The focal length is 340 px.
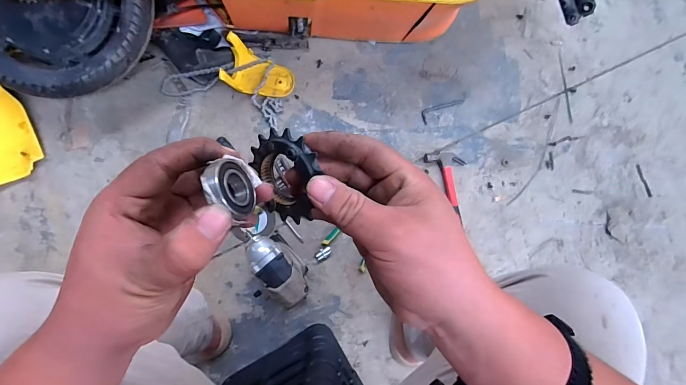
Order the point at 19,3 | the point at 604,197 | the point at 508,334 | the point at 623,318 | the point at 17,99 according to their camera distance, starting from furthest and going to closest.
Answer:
the point at 604,197 → the point at 17,99 → the point at 19,3 → the point at 623,318 → the point at 508,334

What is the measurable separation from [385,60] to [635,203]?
76.3 centimetres

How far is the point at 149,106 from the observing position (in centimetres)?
81.0

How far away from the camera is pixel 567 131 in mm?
900

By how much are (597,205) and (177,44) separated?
112.0cm

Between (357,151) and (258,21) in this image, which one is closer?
(357,151)

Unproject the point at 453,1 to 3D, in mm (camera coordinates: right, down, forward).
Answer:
(215, -374, 659)

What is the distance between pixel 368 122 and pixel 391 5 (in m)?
0.267

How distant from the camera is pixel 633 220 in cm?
88.4

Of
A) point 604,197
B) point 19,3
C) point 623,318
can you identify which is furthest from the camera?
point 604,197

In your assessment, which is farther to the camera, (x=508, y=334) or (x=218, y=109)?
(x=218, y=109)

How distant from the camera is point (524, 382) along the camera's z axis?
0.681 ft

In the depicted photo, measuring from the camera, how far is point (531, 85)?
91.5 cm

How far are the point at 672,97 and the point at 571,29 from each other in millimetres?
340

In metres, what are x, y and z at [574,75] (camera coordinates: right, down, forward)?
(0.636, -0.322, 0.926)

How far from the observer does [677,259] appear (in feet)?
2.864

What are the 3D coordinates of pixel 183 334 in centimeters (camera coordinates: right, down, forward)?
(-24.8, 22.2, 52.7)

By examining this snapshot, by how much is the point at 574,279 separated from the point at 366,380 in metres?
0.548

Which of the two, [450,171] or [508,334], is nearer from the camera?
[508,334]

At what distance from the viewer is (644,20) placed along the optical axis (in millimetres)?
988

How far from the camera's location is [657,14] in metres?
0.988

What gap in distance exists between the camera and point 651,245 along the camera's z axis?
87.1 centimetres

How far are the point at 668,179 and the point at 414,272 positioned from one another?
3.508ft
